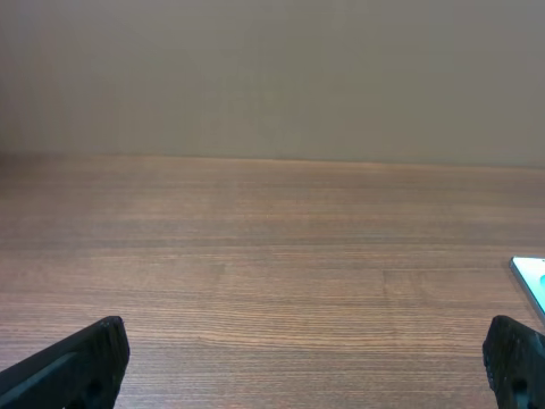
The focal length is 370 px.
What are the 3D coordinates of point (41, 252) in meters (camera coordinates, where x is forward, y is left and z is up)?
(0.420, 0.247, -0.052)

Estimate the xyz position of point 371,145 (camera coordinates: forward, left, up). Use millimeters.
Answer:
(608, -169, 99)

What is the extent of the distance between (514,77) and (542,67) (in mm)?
40

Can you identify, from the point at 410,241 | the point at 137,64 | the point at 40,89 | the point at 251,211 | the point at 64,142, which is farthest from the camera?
the point at 64,142

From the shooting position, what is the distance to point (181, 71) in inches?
23.09

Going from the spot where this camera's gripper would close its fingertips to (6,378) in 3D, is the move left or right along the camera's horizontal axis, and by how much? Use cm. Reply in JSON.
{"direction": "left", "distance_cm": 5.4}

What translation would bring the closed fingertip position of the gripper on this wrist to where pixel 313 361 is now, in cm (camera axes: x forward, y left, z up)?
(18.8, -2.4, -8.8)

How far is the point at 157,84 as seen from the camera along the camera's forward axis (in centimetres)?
60.1

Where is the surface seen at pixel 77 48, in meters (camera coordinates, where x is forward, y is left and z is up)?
(0.588, 0.293, 0.237)

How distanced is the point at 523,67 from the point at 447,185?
213mm

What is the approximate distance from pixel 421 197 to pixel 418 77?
0.189 m

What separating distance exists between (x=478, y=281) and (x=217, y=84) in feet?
1.514

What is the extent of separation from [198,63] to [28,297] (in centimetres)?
38.8

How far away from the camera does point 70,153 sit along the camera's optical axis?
0.670 meters

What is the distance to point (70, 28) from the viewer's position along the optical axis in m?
0.575

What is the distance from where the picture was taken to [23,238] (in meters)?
0.448

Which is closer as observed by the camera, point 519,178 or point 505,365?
point 505,365

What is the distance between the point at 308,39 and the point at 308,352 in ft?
1.439

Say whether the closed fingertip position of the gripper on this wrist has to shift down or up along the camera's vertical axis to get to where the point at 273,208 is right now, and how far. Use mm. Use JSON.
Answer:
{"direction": "up", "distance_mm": 29}

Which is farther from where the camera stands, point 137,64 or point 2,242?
point 137,64

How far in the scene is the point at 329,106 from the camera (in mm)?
584

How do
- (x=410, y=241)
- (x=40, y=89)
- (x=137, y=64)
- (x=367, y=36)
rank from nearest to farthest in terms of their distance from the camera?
(x=410, y=241) → (x=367, y=36) → (x=137, y=64) → (x=40, y=89)

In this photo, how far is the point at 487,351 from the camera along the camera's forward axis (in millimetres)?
90

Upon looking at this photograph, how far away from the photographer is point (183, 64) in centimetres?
58.0

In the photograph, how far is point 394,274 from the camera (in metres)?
0.367

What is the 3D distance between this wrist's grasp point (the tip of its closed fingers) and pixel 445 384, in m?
0.226

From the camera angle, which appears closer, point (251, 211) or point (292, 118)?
point (251, 211)
